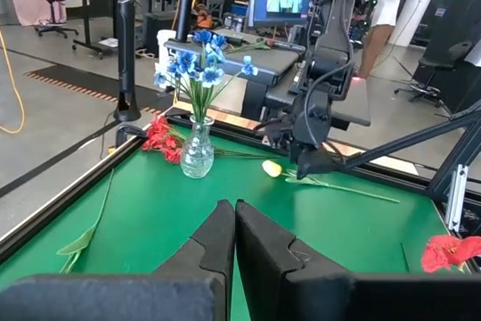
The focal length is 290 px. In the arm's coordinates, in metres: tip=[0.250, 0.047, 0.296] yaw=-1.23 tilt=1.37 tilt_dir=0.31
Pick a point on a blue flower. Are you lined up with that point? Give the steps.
Blue flower: at (211, 76)
Where the gripper would land, going straight down: below the image
Error right in the image: about 0.002 m
Error up in the image: about 0.388 m
Image right, in the arm's axes = (cos(yaw), sin(yaw)) = (cos(-1.23), sin(-1.23)) = (0.334, -0.942)
Image up, in the arm's axes = (-sin(yaw), cos(yaw)) = (0.942, 0.334)
Move = error right * image right + error up * image up = 0.002 * (0.334, -0.942) + 0.388 * (0.942, 0.334) = (0.366, 0.128) m
Target = tip + move = (0.250, 0.047) + (0.366, 0.128) = (0.616, 0.175) m
Length of the move = sqrt(0.366^2 + 0.128^2) = 0.388 m
Lined up (within 0.02 m)? 0.388 >= 0.02, so no
